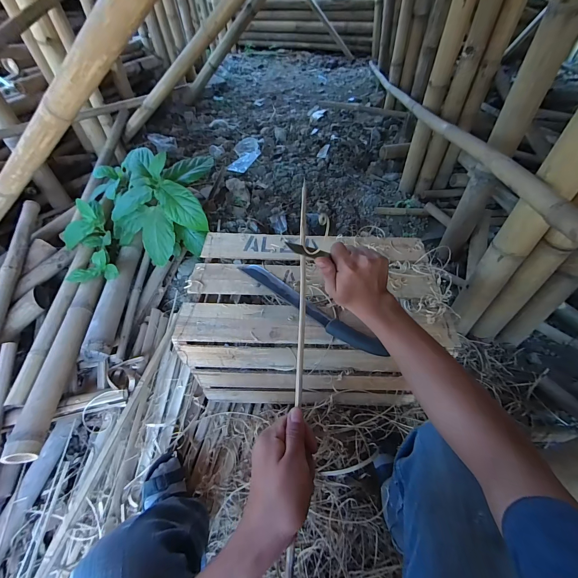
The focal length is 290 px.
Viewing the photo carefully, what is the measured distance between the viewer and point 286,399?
0.80 meters

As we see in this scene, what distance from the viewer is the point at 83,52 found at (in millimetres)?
566

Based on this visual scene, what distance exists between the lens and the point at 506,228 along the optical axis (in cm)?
68.3

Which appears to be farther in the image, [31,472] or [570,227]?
[31,472]

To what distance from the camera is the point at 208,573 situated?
238 millimetres

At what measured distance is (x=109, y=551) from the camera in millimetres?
304

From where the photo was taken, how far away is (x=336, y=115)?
220.9 centimetres

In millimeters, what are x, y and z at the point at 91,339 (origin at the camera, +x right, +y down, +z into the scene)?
(-574, 148, 832)

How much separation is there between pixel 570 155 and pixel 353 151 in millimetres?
1378

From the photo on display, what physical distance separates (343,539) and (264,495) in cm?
53.0

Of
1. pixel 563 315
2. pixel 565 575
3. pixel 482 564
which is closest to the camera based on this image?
pixel 565 575

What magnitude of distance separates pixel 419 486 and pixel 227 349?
40.0 centimetres

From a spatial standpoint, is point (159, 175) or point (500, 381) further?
point (159, 175)

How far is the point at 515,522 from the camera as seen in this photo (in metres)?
0.24

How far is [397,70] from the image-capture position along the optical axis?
2011 mm

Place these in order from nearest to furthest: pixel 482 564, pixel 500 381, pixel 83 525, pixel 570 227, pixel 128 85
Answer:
pixel 482 564, pixel 570 227, pixel 83 525, pixel 500 381, pixel 128 85

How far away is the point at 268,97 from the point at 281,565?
2916 millimetres

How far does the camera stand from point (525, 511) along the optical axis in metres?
0.24

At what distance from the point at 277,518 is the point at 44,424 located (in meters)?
0.78

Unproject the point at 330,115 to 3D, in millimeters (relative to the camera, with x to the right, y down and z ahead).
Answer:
(321, -1348, 2223)

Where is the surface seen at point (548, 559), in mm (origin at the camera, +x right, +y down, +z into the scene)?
(194, 203, 215)

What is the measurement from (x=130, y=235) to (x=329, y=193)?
995 millimetres
